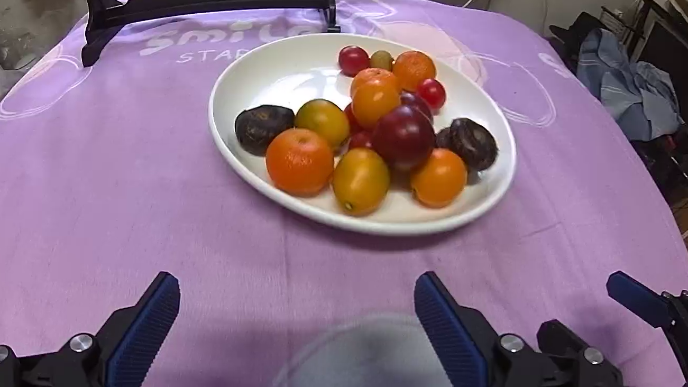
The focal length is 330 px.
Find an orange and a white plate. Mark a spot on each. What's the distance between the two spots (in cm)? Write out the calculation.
Orange: pixel (299, 158), depth ≈ 19.5 cm
White plate: pixel (287, 72), depth ≈ 30.9 cm
Difference across the image ≈ 9.9 cm
Depth difference = 30.9 - 19.5 = 11.4 cm
Total distance = √(difference across the image² + depth difference²) = √(9.9² + 11.4²) = 15.1 cm
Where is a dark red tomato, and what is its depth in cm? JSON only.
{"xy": [431, 91], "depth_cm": 27.0}
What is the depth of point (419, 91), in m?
0.279
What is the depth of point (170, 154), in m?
0.249
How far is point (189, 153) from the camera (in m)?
0.250
